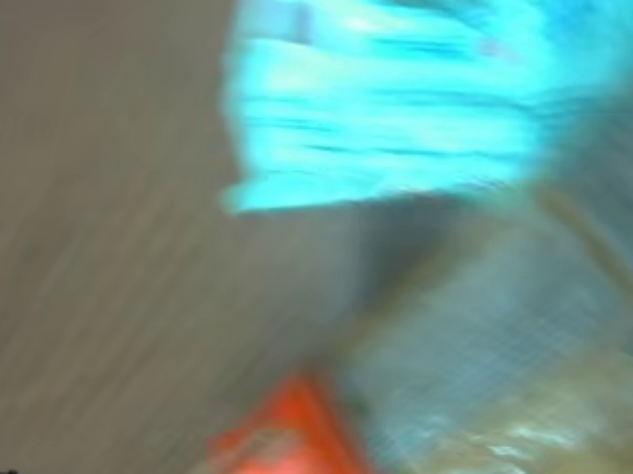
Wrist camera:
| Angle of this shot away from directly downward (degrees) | 21 |
